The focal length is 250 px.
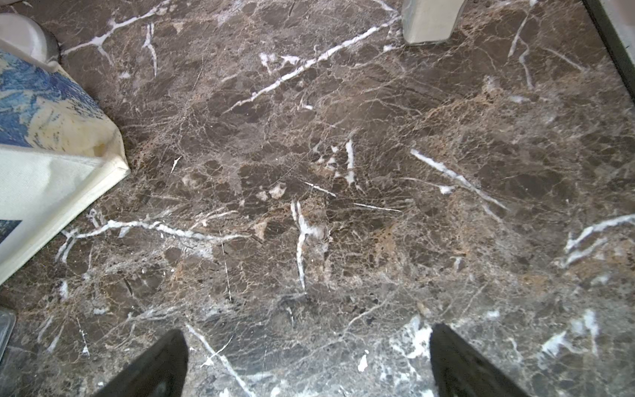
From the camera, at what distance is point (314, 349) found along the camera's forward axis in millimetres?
200

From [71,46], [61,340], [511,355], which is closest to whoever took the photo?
[511,355]

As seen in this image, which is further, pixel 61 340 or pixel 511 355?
pixel 61 340

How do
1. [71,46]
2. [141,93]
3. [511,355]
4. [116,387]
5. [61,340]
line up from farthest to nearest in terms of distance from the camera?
[71,46]
[141,93]
[61,340]
[511,355]
[116,387]

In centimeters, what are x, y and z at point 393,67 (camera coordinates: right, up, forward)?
(7.2, 11.7, 24.4)

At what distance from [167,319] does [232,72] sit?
9.07 inches

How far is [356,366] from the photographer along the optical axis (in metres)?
0.195

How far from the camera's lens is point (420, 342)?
0.194 meters

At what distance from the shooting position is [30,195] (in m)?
0.182

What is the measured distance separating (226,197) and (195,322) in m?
0.104

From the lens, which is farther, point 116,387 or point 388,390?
point 388,390

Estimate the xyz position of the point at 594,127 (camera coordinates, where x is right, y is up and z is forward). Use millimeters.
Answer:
(225, 54, 214)

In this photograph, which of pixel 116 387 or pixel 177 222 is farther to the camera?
pixel 177 222

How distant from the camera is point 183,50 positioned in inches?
10.76

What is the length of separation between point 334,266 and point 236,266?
8.6 cm

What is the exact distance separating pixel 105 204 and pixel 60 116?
0.264 feet

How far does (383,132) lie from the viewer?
9.10 inches

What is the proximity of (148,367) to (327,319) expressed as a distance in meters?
0.149

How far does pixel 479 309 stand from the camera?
0.195 meters

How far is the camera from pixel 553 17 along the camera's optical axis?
0.237 m

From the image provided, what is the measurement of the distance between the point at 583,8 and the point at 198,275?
414mm

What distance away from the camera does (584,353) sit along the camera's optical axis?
184mm

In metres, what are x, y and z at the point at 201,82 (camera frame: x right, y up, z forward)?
(-0.124, 0.115, 0.262)
